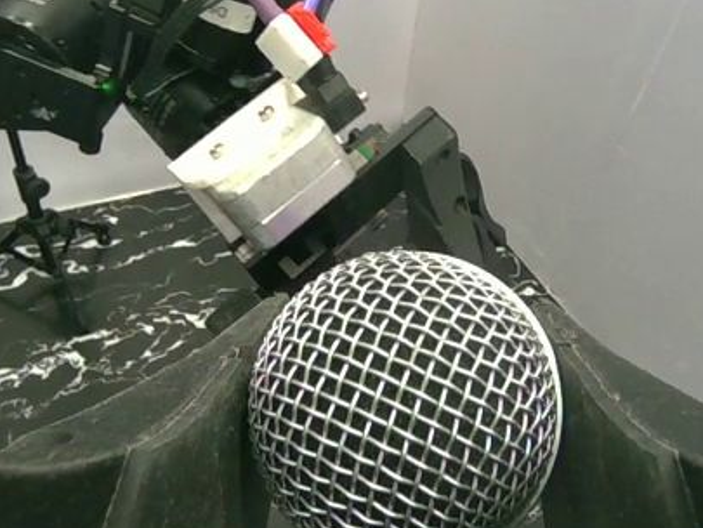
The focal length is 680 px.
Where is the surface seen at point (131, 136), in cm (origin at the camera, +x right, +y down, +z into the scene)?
(-29.4, -17.2, 93.4)

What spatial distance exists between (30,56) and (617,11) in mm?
579

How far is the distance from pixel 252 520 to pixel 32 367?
701 mm

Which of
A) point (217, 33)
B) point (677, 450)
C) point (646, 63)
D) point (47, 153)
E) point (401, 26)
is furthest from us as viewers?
point (401, 26)

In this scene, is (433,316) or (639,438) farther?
(433,316)

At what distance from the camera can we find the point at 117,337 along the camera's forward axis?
77.6 cm

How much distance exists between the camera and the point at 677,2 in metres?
0.598

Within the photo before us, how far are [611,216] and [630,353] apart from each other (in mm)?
163

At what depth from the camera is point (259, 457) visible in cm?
11.3

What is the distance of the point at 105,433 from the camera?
0.081 m

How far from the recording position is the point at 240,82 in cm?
29.8

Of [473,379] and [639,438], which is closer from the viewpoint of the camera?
[639,438]

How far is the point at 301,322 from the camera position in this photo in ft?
0.360

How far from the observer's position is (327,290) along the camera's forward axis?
11.1cm

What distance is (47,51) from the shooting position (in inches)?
11.55

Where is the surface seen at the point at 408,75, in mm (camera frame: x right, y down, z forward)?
(92, -301, 1069)

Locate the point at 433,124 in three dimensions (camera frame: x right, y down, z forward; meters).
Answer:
(0.034, -0.057, 0.274)

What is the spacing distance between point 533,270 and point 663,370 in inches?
8.90

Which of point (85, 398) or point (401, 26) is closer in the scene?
point (85, 398)

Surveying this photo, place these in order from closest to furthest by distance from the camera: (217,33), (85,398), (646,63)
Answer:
(217,33) < (646,63) < (85,398)

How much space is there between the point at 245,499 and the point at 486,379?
44 mm

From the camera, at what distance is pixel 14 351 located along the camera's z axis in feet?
2.467

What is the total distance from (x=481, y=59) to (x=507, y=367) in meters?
0.858
